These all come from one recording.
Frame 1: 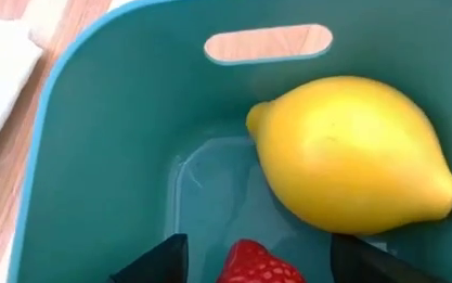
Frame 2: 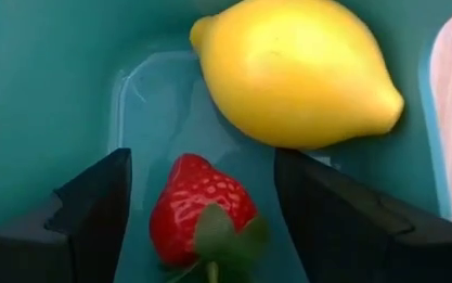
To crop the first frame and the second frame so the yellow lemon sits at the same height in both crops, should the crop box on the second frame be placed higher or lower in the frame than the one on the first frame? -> higher
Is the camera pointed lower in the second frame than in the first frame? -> yes
